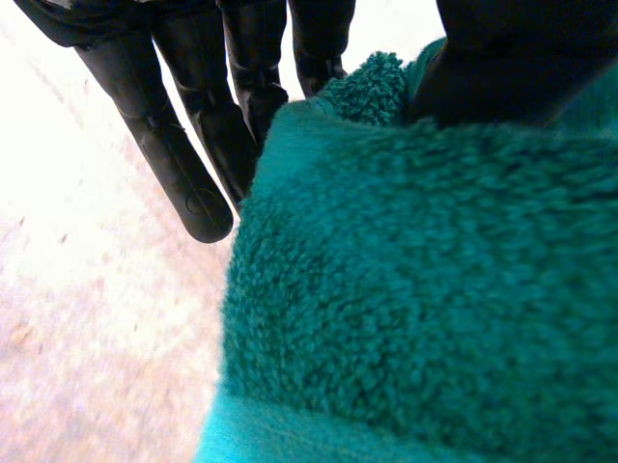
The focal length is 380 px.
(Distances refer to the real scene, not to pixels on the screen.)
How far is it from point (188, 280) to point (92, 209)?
183 millimetres

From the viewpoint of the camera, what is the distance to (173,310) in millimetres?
590

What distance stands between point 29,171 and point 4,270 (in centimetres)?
15.1

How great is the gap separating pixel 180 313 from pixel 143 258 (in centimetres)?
10.2

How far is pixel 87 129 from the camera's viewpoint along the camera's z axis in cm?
60.6

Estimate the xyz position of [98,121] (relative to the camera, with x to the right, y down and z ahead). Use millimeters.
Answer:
(-346, -186, 614)

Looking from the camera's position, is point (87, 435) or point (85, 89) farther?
point (85, 89)

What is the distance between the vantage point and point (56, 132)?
23.23 inches

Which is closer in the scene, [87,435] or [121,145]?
[87,435]

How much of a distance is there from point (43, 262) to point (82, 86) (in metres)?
0.29

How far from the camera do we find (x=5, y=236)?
0.54 meters

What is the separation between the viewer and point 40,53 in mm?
607

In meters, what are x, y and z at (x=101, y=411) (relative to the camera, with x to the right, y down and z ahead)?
(-0.294, 0.250, 0.531)

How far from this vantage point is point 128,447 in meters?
0.53

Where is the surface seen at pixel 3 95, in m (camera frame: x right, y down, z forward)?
(-0.471, -0.215, 0.578)

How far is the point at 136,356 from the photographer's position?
560 mm

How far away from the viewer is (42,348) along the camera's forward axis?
0.53m

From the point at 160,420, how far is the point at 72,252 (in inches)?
11.08

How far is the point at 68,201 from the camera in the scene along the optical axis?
57.5 cm

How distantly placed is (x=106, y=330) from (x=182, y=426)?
18.2 centimetres
